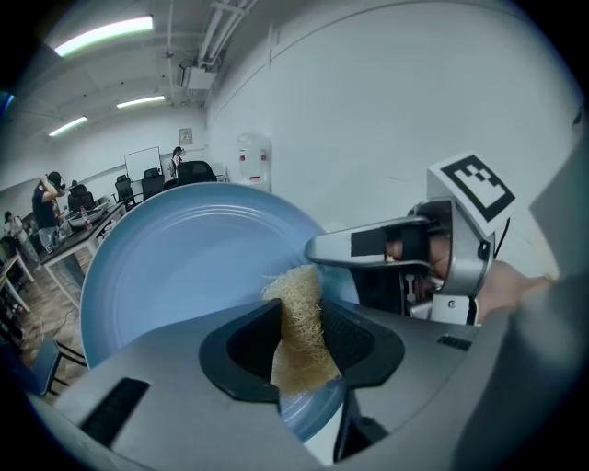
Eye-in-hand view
Q: In this picture, how far from the camera is pixel (202, 250), in inches? A rough figure will do.
A: Measured from the camera, pixel (202, 250) is 5 inches away.
Q: Looking at this photo, what's the depth of pixel (262, 235), in inches? A rough figure will do.
A: In this image, the depth of pixel (262, 235) is roughly 6 inches.
Q: Tell me the distance from the camera to pixel (293, 340). Report lengths in inches. A rough figure will do.
A: Pixel (293, 340) appears at a camera distance of 4 inches.
Q: How far from the camera would you say pixel (345, 308) is, in inches? A rough figure will do.
A: In this image, the depth of pixel (345, 308) is roughly 3 inches.
